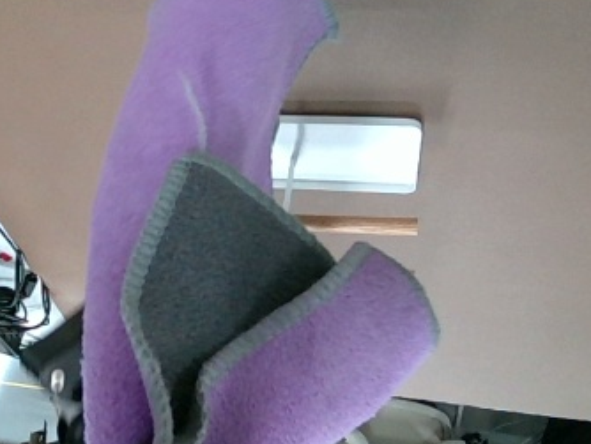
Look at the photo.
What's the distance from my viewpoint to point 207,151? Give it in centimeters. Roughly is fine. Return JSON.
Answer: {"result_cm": 19}
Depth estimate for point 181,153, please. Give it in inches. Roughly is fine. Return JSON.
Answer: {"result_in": 7}
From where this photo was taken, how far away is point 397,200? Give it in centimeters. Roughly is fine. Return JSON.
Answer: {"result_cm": 71}
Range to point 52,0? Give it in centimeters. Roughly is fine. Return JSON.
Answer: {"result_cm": 53}
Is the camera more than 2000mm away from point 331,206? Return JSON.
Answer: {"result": false}
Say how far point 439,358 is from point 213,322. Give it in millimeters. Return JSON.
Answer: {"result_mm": 908}
